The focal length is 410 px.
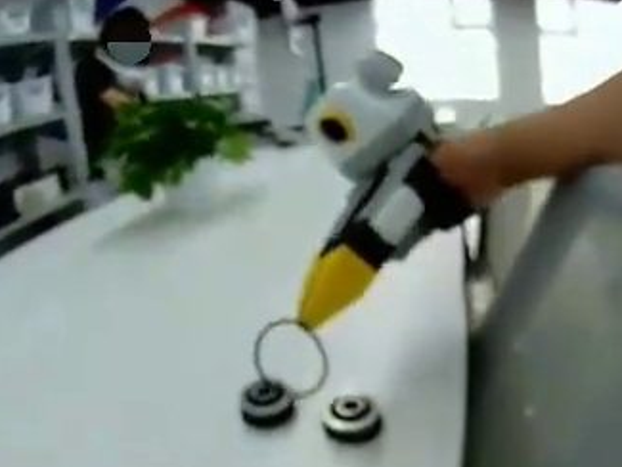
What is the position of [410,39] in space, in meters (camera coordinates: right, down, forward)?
(1.242, -2.552, 4.727)

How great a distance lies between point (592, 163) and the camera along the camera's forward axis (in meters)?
0.261

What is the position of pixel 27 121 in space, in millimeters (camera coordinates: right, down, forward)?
(-1596, -722, 1864)

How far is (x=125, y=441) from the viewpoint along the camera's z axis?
0.890 ft

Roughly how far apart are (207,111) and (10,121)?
1790 millimetres

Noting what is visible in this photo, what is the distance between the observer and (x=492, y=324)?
13.50 inches

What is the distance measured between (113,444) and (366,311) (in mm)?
285

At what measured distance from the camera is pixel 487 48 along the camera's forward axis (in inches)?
174.96

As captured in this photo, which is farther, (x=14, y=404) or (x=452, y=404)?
(x=14, y=404)

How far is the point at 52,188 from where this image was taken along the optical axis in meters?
2.274

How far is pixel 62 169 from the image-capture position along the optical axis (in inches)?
104.73

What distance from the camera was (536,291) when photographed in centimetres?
28.8

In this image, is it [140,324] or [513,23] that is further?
[513,23]

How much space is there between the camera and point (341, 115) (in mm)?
267

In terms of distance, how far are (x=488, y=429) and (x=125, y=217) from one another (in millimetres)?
1043

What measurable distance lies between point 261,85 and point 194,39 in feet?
6.716

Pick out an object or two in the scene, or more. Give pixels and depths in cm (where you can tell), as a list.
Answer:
- green plant (169, 134): 82.1 cm
- wheels (266, 402): 27.8 cm
- ring (257, 360)

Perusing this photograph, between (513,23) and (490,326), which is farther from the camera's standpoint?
(513,23)
